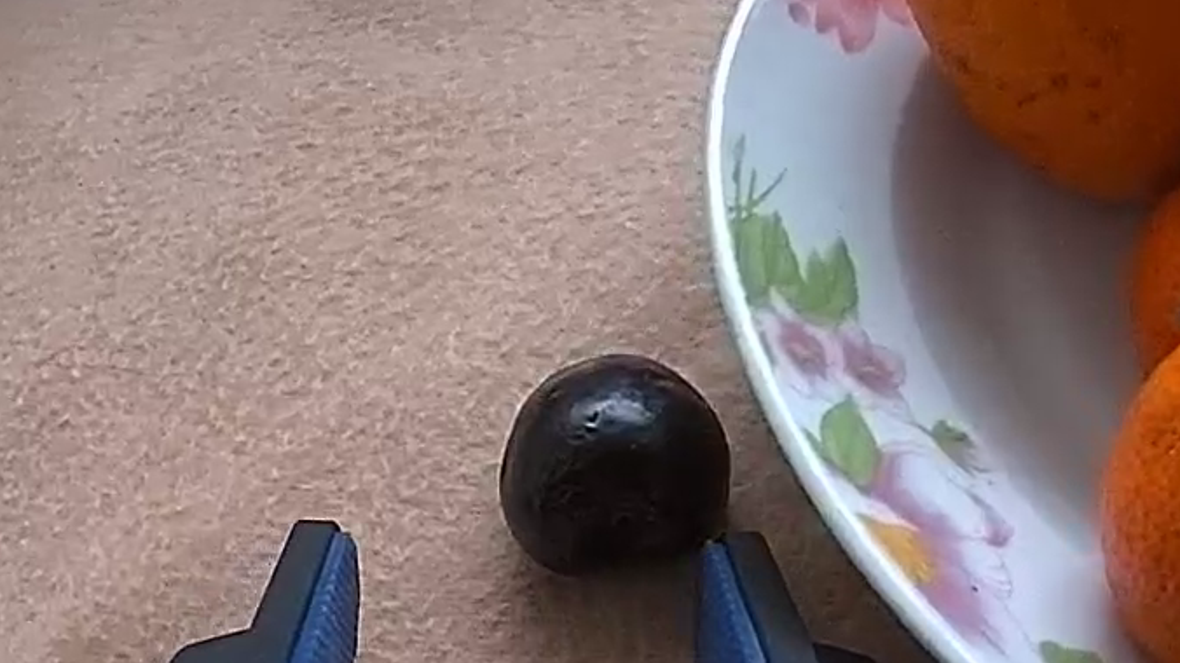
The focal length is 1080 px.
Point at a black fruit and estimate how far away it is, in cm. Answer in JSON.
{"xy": [615, 463], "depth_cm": 12.1}
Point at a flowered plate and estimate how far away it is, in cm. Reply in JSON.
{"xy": [789, 302], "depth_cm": 11.6}
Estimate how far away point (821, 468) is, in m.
0.099
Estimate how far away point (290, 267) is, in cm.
17.2
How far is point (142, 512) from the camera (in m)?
0.150
